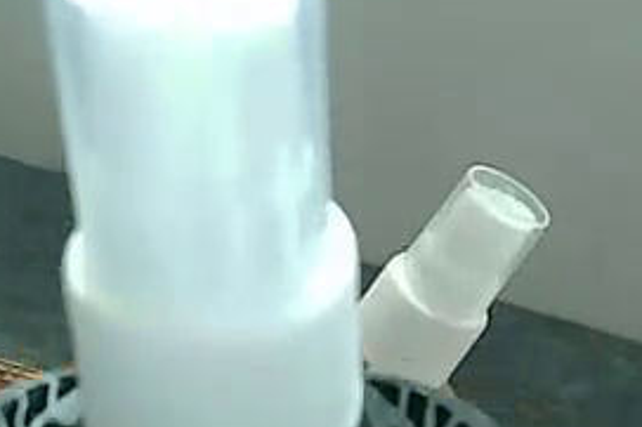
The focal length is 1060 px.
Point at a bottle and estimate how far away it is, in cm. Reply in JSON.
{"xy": [430, 296], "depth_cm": 19.4}
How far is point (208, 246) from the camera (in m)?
0.090
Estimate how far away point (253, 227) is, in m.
0.090
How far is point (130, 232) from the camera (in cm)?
9.0
